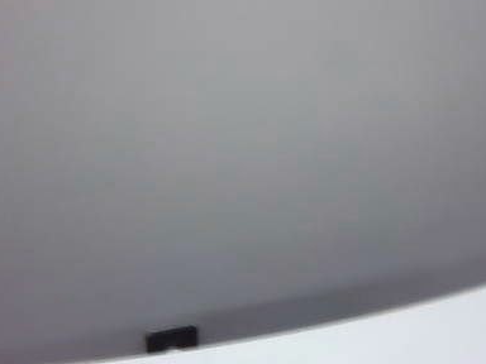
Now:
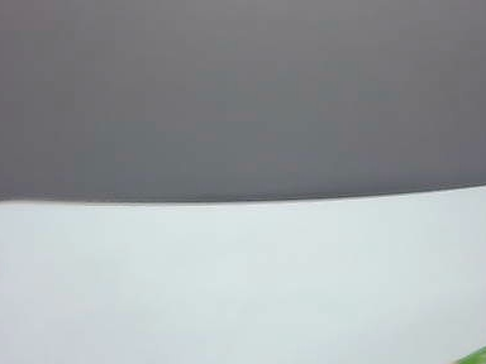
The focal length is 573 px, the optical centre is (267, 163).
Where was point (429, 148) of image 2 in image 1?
[426, 239]
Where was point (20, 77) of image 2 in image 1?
[42, 227]
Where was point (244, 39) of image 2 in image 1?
[239, 167]
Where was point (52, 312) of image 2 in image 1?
out of view
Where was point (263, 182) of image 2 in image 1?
[274, 289]
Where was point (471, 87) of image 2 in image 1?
[455, 180]
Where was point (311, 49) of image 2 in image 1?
[301, 167]
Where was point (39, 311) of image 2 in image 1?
out of view
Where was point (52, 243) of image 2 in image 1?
out of view
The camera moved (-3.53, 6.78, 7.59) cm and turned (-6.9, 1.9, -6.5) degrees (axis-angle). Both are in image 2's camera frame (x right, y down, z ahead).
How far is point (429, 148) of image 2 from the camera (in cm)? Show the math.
Same point in image 1: (426, 239)
Lens distortion: small
Corrected for the turn = (426, 239) rotated by (6.9, -1.9, 6.5) degrees = (399, 185)
Shift in y = 185 − 148 = 37 px
Pixels from centre = 185 − 163 = 22 px
Depth = (focal length × move down − pixels from centre × move ahead) ÷ shift = (573 × 6.78 − 22 × 7.59) ÷ 37 = (3884.94 − 166.98) ÷ 37 = 3717.96 ÷ 37 = 100.5 cm
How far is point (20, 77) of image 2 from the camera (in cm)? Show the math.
Same point in image 1: (42, 227)
Lens distortion: small
Corrected for the turn = (42, 227) rotated by (6.9, -1.9, 6.5) degrees = (19, 131)
Shift in y = 131 − 77 = 54 px
Pixels from centre = 131 − 163 = -32 px
Depth = (focal length × move down − pixels from centre × move ahead) ÷ shift = (573 × 6.78 − (-32) × 7.59) ÷ 54 = (3884.94 − (-242.88)) ÷ 54 = 4127.82 ÷ 54 = 76.4 cm
